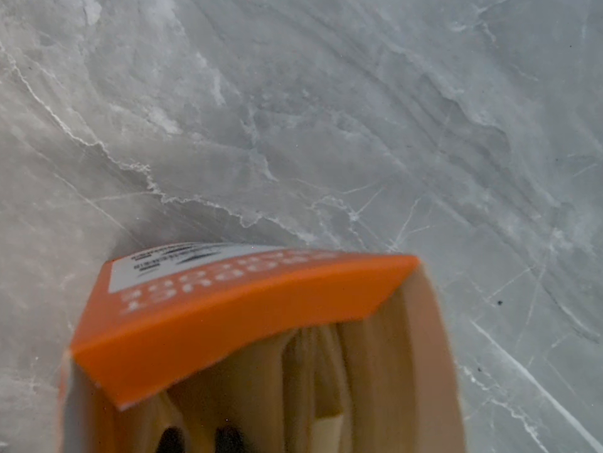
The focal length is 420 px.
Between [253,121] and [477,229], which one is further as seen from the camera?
[477,229]

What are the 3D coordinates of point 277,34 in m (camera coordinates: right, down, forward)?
(-0.012, -0.078, 0.181)

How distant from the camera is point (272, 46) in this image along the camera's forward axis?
180 millimetres

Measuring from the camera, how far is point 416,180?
0.664ft

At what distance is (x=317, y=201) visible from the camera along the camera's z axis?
0.186 m

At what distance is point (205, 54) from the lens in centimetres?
17.0

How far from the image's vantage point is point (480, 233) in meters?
0.212

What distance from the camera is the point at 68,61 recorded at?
0.151m

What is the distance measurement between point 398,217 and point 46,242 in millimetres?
148

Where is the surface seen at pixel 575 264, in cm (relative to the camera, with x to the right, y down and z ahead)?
(12.1, 1.5, 22.8)

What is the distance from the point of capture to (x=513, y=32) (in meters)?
0.220

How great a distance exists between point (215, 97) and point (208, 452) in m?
0.126

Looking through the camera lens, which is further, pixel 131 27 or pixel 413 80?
pixel 413 80

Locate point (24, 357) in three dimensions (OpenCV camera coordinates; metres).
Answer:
(-0.106, 0.047, 0.146)

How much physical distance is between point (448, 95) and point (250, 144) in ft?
0.309

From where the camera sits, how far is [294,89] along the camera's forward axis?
0.602 feet

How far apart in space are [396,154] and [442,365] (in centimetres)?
13.3

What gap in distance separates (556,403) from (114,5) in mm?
254

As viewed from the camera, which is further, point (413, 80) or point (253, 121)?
point (413, 80)

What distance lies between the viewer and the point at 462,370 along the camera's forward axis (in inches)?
8.20

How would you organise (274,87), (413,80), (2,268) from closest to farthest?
1. (2,268)
2. (274,87)
3. (413,80)

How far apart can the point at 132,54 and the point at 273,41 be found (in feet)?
0.197

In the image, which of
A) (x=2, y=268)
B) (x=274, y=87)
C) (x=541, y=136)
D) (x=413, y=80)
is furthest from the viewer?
(x=541, y=136)
